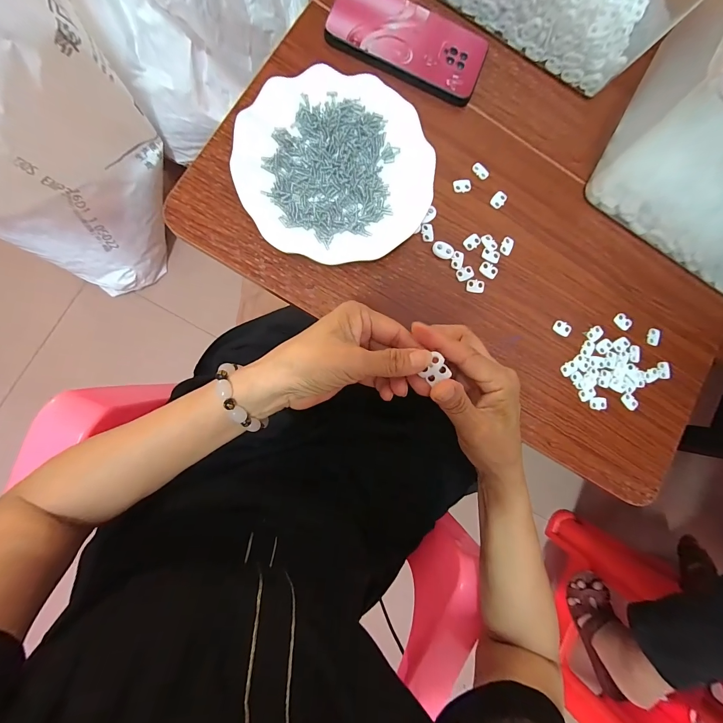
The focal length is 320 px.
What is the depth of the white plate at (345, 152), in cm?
31.1
